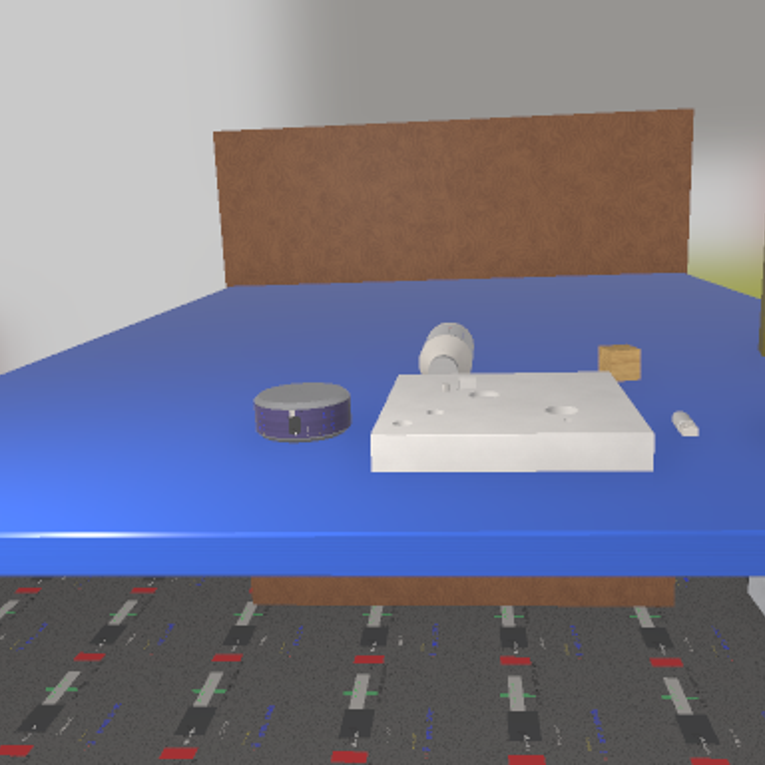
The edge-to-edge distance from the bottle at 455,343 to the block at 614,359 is 0.137 meters.
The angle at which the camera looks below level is 13 deg.
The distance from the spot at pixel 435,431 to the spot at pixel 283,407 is 0.146 meters.
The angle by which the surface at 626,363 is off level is 90 deg.
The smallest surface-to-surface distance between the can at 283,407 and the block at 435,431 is 0.034 meters.
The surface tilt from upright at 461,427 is 88 deg.
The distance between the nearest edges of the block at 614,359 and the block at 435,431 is 0.080 meters.
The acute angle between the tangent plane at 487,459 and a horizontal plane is 90 deg.
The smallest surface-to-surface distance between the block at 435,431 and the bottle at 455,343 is 0.012 meters.
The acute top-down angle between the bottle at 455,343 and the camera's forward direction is 8 deg.
